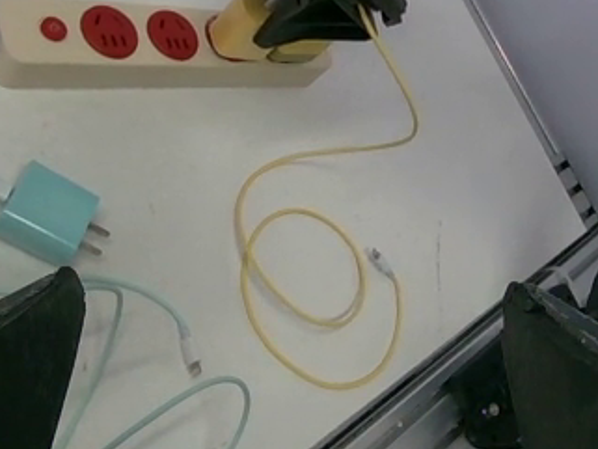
**Scrolling through this picture from its upper end, which of the plug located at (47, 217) or the power strip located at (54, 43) do you come across first?**
The power strip

**If a banner gradually covered the image from the top down, which of the power strip or the plug would be hidden first?**
The power strip

**A crop window starts centred on the image; to bring it closer to the power strip, should it slide right or left?**
Left

**From the wrist camera's view, on which side of the gripper, left or right, could another object sit while sharing the plug's side?**
Left

